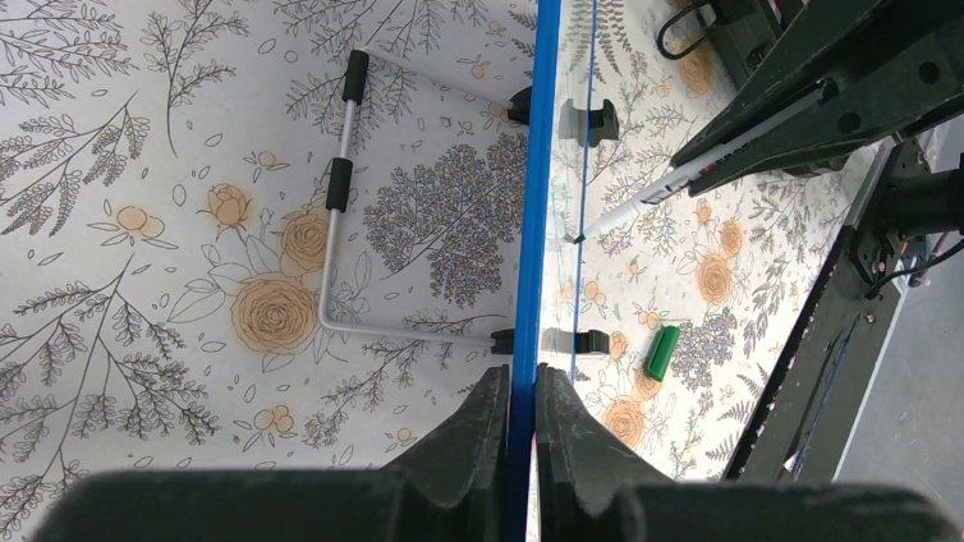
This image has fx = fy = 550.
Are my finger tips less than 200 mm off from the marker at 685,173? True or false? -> True.
